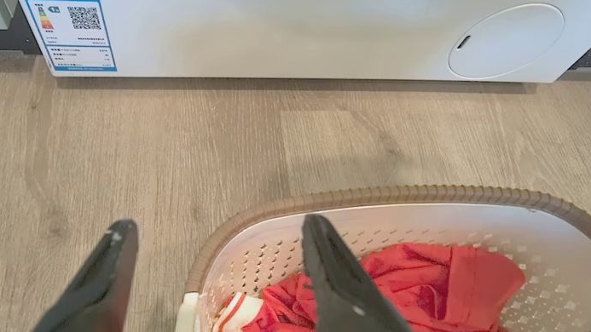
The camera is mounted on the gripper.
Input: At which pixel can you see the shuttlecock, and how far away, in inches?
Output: Not in view.
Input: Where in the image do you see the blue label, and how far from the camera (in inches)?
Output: [67, 26], 14.3 inches
